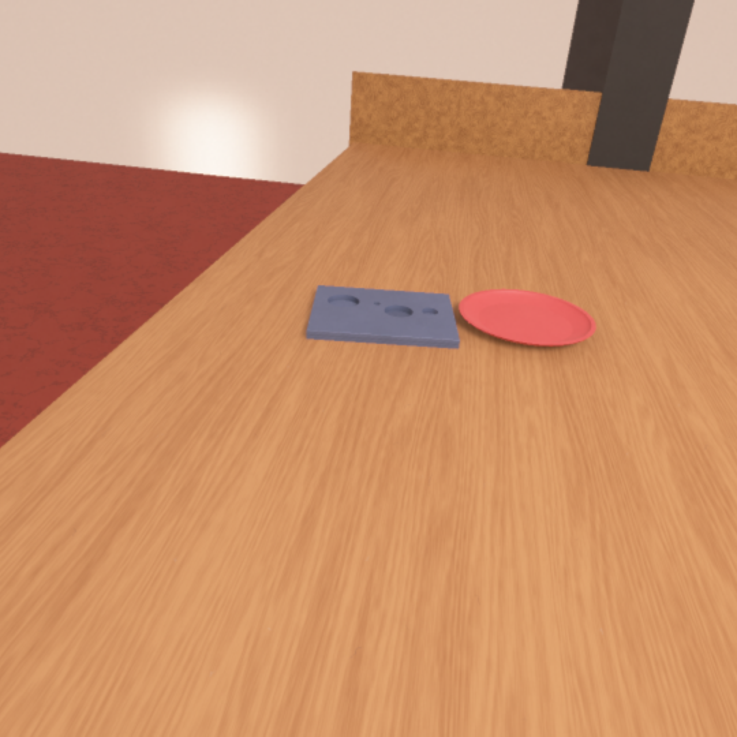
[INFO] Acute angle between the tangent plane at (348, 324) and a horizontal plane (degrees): 0
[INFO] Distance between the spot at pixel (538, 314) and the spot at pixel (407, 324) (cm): 15.5
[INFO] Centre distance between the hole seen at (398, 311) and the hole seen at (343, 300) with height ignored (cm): 5.9
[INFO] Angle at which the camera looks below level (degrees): 29
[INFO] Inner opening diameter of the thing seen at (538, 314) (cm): 13.0
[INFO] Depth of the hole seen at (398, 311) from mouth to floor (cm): 0.7
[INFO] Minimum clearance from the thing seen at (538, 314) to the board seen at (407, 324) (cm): 0.7
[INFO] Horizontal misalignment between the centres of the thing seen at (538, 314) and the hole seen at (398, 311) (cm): 13.2
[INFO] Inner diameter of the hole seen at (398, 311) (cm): 3.0
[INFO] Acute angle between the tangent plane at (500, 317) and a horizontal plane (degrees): 0
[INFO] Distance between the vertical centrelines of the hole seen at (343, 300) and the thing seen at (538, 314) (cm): 18.9
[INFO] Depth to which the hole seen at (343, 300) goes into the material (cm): 0.7
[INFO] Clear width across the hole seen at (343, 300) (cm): 3.3
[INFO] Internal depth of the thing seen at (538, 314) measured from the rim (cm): 0.8
